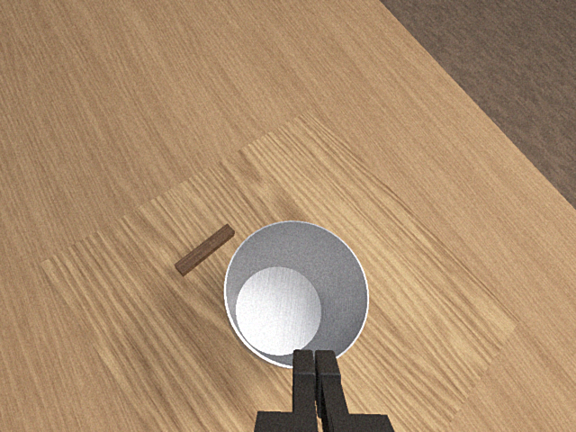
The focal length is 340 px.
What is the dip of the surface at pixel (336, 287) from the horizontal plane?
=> 80°
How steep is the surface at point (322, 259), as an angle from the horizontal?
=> 82°
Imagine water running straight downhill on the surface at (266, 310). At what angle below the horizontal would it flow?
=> 0°
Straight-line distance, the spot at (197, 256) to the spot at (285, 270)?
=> 9 centimeters
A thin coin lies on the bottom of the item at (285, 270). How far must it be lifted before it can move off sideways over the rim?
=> 9 centimeters
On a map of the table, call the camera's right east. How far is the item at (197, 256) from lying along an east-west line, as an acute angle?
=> 45°
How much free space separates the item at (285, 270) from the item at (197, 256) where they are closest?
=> 4 centimeters
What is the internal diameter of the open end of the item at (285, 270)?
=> 11 centimeters
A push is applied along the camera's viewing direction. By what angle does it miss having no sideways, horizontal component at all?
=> 28°
